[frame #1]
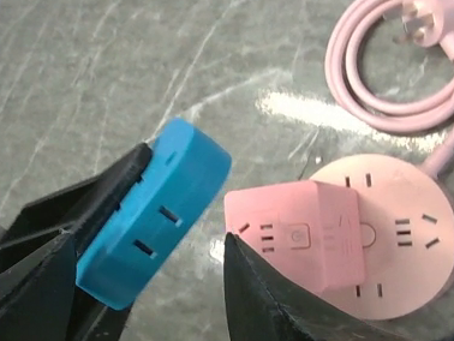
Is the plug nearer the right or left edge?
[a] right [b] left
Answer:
[b]
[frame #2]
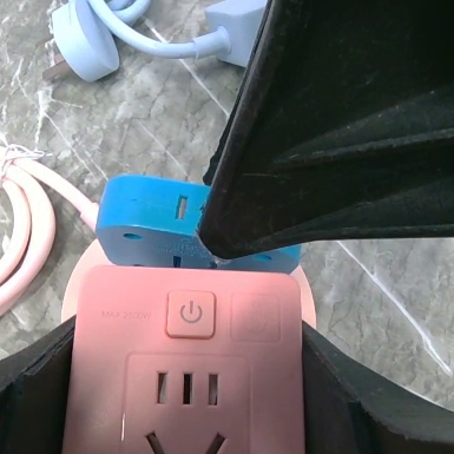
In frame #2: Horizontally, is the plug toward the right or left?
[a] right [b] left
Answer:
[b]
